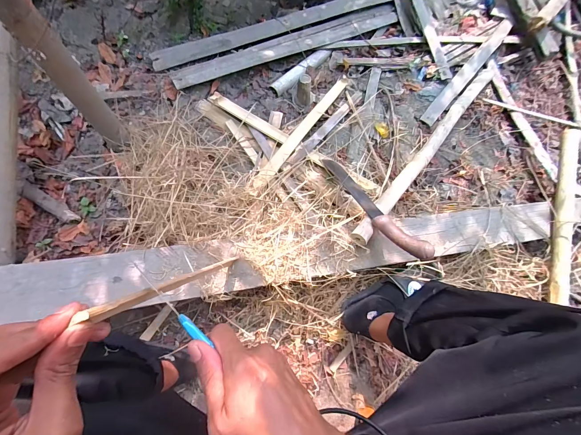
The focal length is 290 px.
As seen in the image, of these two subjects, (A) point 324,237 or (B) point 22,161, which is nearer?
(A) point 324,237

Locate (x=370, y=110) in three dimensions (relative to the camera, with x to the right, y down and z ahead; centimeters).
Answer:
(26.0, -34.5, 92.7)

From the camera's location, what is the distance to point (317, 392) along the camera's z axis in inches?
26.36

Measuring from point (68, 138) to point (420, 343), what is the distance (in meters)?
1.025

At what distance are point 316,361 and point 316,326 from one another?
93mm

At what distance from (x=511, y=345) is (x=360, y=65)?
3.219 ft

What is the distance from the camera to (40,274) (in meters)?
0.537

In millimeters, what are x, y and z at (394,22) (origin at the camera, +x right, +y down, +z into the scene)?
(405, -757, 1115)

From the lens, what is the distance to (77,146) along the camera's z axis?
83.1 centimetres

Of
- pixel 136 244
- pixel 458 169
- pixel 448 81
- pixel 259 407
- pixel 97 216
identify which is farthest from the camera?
pixel 448 81

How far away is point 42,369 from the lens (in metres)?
0.156

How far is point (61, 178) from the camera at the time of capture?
803mm

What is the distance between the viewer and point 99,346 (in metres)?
0.442

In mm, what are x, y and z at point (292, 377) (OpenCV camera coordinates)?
(2, 126, 226)

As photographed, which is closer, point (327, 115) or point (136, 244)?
point (136, 244)

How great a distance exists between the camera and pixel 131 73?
938 millimetres

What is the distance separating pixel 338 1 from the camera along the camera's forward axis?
106.6 centimetres

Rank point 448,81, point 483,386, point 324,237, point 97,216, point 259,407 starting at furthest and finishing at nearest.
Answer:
point 448,81 > point 97,216 > point 324,237 > point 483,386 > point 259,407

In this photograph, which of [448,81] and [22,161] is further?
[448,81]

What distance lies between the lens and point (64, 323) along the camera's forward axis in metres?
0.161

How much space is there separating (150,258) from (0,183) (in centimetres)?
42.9

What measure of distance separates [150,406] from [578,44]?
1.878m

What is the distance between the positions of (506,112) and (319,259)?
3.046 ft
